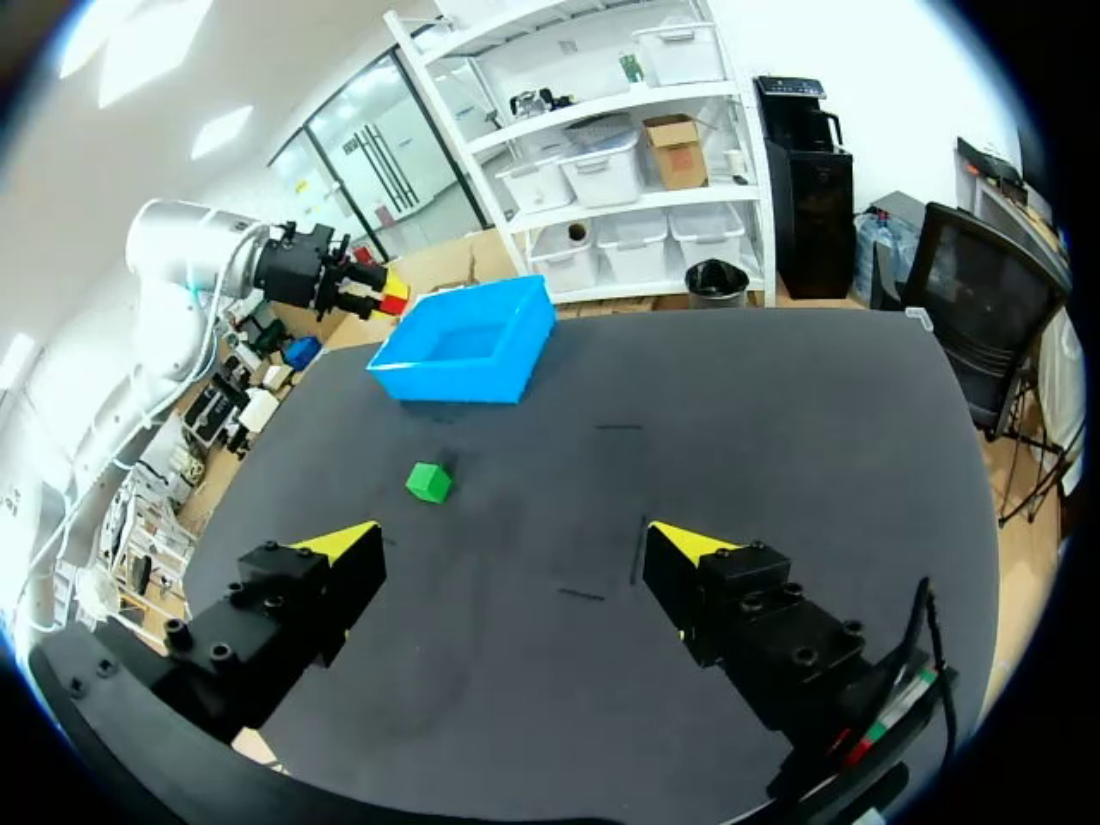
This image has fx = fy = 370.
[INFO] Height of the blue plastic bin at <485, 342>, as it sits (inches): 2.7
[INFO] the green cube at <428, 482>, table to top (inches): 1.1
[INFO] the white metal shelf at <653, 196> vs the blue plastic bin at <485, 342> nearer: blue plastic bin
